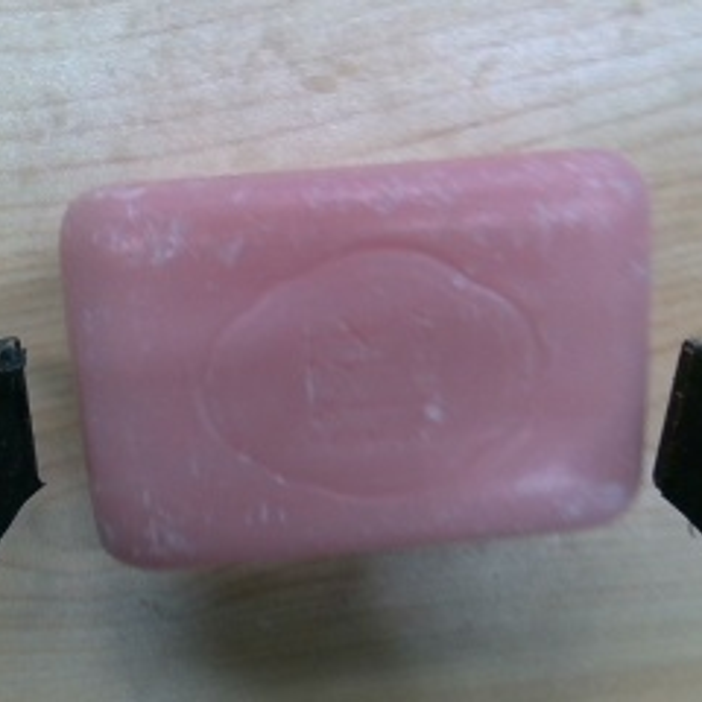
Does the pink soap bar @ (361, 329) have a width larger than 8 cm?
No.

